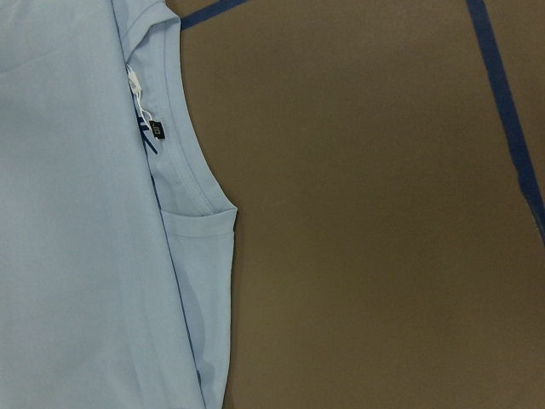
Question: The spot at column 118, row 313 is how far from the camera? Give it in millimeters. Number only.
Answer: 330

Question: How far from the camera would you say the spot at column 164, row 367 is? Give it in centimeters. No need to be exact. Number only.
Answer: 31

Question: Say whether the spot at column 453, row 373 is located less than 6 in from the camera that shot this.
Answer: no

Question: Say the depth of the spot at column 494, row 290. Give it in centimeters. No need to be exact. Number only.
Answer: 25

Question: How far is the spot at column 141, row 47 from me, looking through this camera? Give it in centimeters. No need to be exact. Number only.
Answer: 32

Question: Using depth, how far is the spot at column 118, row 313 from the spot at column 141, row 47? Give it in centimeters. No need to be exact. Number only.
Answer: 22

